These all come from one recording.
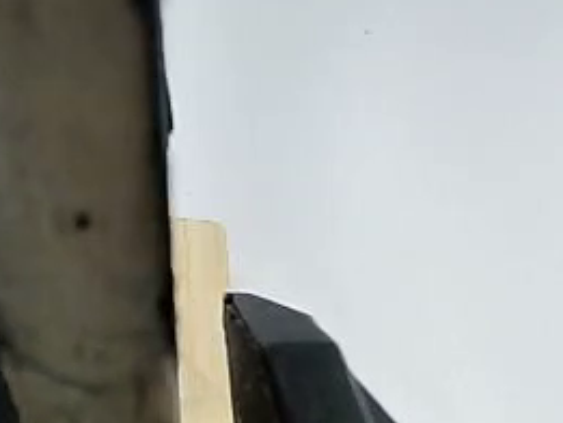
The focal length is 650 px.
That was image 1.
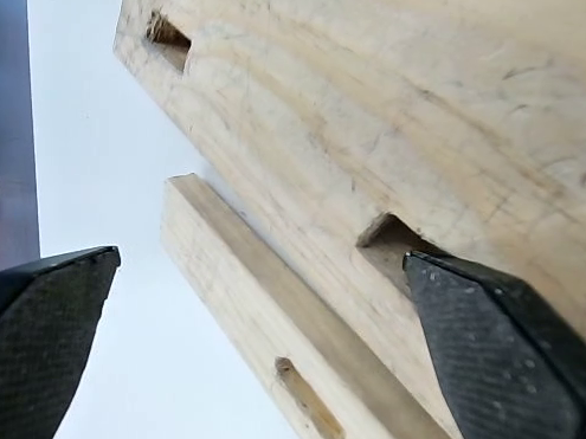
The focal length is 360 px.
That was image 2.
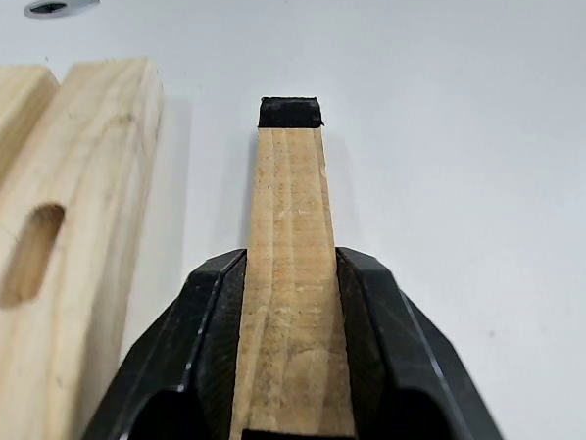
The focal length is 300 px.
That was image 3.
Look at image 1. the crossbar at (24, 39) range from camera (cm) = 3.6
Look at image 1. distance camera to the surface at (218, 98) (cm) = 27.1
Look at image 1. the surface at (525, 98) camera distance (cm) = 28.8
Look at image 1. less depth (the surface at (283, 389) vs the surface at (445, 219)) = surface at (283, 389)
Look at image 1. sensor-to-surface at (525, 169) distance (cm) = 25.4
